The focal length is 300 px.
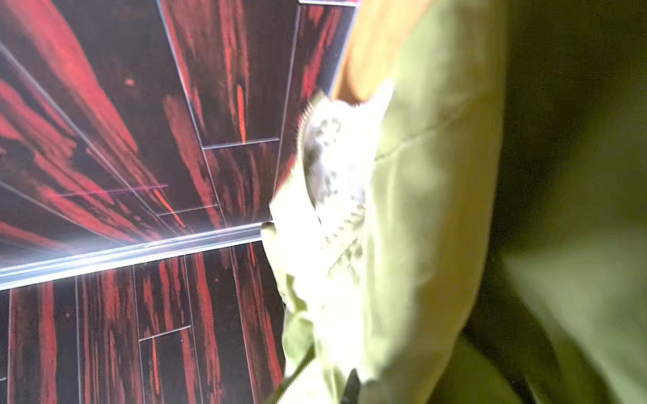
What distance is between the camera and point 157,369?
0.770 metres

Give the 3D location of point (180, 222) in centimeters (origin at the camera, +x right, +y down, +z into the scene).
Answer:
(-31.2, 4.5, 72.6)

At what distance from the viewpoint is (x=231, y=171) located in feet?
1.799

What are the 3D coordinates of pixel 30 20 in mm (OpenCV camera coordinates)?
(-209, -123, 258)

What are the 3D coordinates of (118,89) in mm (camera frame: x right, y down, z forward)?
(-197, -103, 333)

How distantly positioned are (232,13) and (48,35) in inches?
5.39

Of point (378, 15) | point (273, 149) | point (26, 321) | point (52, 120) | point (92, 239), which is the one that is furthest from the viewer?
point (26, 321)

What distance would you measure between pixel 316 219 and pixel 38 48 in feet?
0.832

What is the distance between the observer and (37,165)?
41.5 centimetres

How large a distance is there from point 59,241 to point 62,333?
243mm

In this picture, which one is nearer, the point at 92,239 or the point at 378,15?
the point at 378,15

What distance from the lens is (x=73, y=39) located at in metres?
0.278

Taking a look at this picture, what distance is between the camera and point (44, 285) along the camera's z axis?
79.2cm

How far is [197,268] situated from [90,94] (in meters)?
0.607

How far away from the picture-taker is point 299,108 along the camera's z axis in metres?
0.430

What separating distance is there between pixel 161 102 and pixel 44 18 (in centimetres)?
10.8

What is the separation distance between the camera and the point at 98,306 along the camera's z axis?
796 millimetres

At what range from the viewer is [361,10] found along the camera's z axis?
0.825 ft

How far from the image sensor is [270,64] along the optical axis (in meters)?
0.344

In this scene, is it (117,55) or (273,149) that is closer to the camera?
(117,55)

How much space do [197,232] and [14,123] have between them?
501mm

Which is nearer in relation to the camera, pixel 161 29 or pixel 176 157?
pixel 161 29

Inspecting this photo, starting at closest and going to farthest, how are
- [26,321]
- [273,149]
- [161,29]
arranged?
[161,29] → [273,149] → [26,321]
